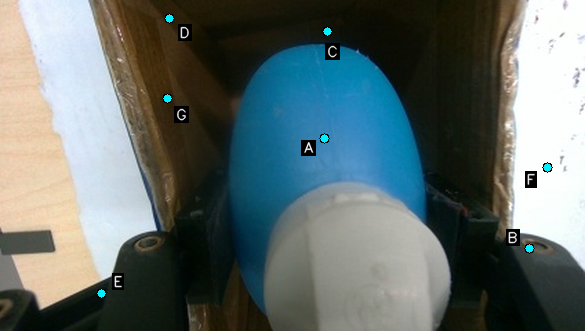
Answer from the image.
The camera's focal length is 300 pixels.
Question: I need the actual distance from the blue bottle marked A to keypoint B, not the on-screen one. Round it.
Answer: Close to 5 centimeters.

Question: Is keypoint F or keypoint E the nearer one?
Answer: It looks like keypoint E is nearer.

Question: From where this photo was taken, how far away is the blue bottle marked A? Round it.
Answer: Roughly 8 centimeters from the viewpoint.

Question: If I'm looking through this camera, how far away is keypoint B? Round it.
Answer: Its depth is about 6 centimeters.

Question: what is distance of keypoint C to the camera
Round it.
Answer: Maybe 22 centimeters.

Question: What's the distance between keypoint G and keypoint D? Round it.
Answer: Around 4 centimeters.

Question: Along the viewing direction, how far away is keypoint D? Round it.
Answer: It's about 11 centimeters away.

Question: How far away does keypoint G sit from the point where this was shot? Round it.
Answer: Looks like 9 centimeters.

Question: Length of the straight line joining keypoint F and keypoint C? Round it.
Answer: Close to 23 centimeters.

